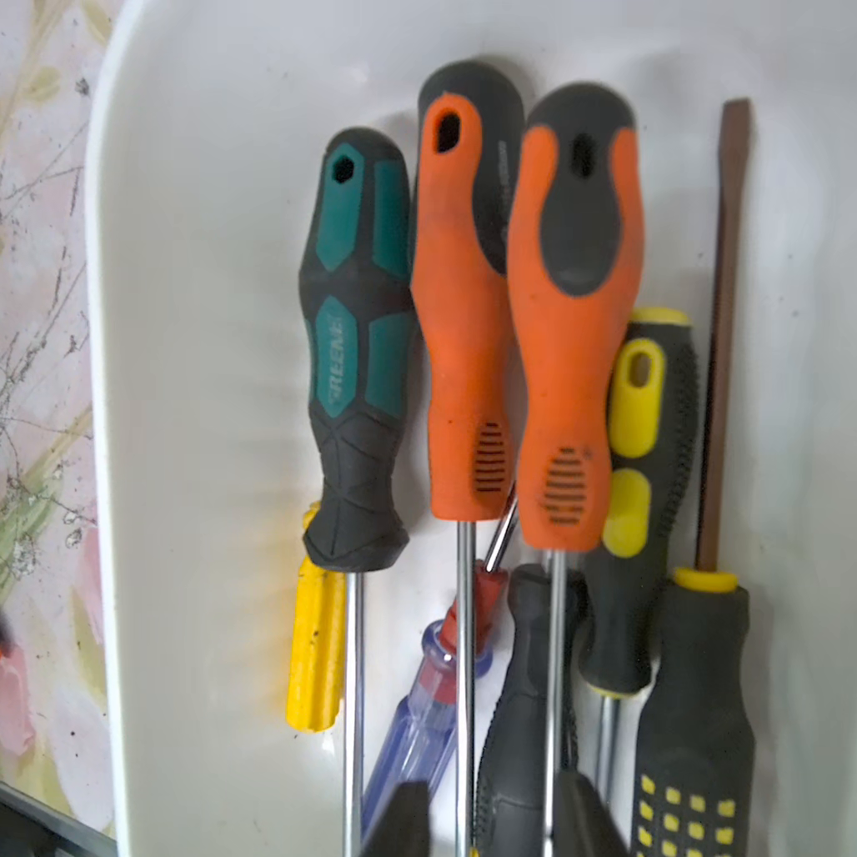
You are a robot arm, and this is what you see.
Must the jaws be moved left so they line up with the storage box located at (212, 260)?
yes

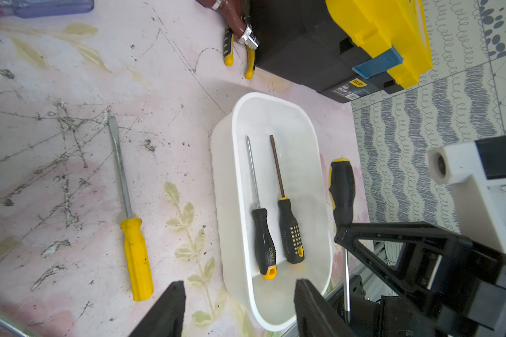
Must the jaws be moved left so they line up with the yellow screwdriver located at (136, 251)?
yes

